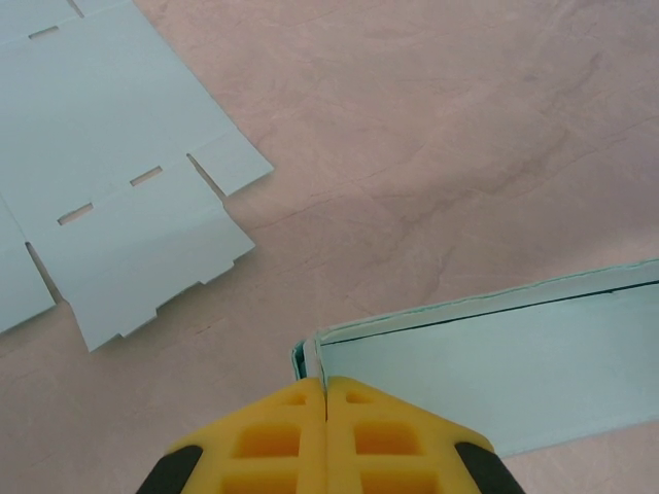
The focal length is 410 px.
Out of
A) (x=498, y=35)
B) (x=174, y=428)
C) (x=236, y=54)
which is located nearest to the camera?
(x=174, y=428)

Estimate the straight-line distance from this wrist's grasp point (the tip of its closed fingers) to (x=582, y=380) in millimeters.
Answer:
74

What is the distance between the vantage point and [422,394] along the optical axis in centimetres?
10.8

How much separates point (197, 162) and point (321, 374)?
0.201 meters

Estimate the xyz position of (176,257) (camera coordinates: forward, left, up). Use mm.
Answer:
(224, 82, -5)

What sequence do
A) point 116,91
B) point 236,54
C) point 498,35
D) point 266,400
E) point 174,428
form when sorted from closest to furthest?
point 266,400 → point 174,428 → point 116,91 → point 236,54 → point 498,35

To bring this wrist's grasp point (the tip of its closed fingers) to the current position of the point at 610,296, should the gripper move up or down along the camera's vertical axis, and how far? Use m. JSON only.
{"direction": "up", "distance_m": 0.021}

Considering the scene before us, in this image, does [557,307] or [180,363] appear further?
[180,363]

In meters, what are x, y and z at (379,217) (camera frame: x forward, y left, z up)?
(0.252, -0.035, 0.019)

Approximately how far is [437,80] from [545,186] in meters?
0.111

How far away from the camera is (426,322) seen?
112 mm

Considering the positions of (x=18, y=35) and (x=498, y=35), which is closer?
(x=18, y=35)

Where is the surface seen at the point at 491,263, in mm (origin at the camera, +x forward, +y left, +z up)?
(247, -103, -10)

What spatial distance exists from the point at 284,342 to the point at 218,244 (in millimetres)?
65

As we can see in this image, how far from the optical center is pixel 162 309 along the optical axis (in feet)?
0.715

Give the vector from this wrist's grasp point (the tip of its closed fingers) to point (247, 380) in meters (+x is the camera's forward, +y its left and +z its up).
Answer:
(0.115, 0.040, -0.033)

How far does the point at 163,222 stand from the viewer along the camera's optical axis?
23.7cm

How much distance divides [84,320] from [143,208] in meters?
0.071

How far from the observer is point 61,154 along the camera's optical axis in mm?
248

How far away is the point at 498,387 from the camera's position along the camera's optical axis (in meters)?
0.110

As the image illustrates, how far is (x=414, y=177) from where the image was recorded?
0.267 metres

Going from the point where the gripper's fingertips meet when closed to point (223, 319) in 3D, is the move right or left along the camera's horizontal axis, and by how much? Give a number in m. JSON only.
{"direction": "left", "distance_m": 0.055}

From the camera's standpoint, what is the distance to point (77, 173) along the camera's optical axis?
244mm

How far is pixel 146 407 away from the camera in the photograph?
19.9cm

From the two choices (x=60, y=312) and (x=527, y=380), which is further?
(x=60, y=312)

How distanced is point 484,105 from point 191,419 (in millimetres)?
283

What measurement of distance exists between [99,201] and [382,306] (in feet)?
0.583
